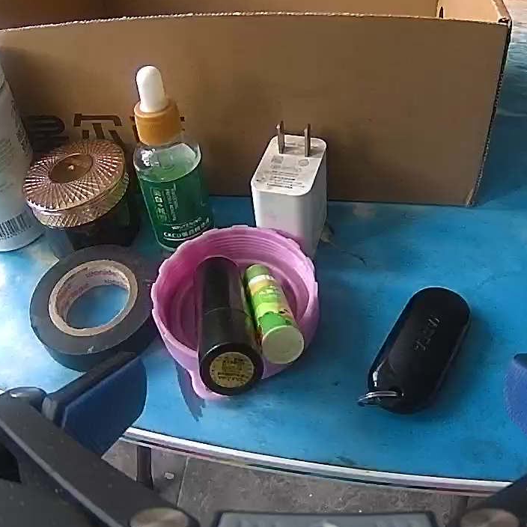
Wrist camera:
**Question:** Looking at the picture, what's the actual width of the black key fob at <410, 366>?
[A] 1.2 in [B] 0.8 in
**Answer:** [A] 1.2 in

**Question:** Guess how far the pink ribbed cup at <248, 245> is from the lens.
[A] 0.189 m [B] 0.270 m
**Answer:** [B] 0.270 m

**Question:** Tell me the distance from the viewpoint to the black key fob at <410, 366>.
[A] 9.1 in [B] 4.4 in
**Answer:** [A] 9.1 in

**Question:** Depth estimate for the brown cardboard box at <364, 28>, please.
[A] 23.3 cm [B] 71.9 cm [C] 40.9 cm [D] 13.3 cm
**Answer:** [A] 23.3 cm

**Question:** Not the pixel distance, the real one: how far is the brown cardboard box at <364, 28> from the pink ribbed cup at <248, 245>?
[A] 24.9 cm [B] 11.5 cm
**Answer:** [B] 11.5 cm

